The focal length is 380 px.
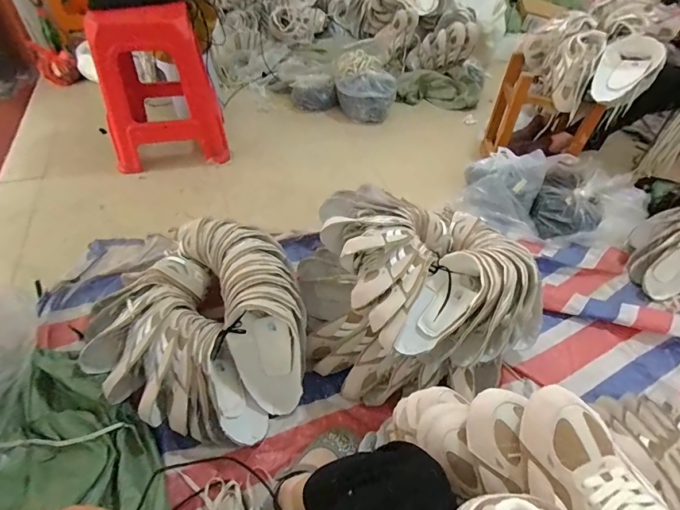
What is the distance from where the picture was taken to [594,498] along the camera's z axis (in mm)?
376

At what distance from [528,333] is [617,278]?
1.671ft

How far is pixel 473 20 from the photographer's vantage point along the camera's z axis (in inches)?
70.82

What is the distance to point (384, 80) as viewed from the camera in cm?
169.4

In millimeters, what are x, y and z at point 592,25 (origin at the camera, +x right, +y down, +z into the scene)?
(801, -727, 1200)

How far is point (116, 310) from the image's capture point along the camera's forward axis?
2.824 ft

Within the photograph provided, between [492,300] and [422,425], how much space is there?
30.3 cm

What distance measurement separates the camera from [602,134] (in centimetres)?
130.9

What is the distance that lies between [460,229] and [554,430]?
60.2cm

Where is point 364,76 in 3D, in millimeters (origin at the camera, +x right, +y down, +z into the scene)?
(105, -759, 1618)

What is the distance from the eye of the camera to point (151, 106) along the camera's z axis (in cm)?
156.5

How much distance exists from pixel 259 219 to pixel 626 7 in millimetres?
1349

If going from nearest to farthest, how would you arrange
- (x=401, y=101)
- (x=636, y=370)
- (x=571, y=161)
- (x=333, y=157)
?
(x=636, y=370) → (x=571, y=161) → (x=333, y=157) → (x=401, y=101)

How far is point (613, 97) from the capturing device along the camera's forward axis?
1148 millimetres

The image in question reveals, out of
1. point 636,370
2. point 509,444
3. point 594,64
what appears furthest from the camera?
point 594,64

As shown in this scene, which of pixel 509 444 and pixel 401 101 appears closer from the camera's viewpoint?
pixel 509 444

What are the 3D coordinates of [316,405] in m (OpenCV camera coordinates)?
(-0.051, 0.325, 0.822)

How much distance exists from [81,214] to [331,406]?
1030 mm

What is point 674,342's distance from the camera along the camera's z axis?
3.159ft

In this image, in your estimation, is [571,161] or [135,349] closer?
[135,349]

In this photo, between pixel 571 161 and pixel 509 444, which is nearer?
pixel 509 444

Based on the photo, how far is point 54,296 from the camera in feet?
3.171

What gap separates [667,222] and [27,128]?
84.34 inches
